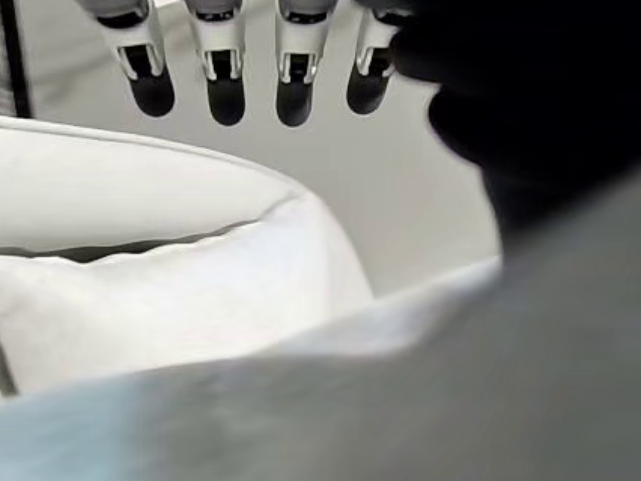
Operator: Which object lies further away from the lens, the surface at 211,426 or the surface at 464,316?
Robot: surface at 211,426
Operator: Please tell me the depth of the surface at 404,444 as seen from the camera. (Unit: centimetres) No need to be exact.
Robot: 9
Operator: In this photo, does the surface at 364,355 lie less than 5 cm from the point the shot was taken from? Answer yes or no.
Robot: No.
Operator: Give me the range from the camera to the surface at 453,313. (Unit: centimetres) No need to be exact.
Robot: 8
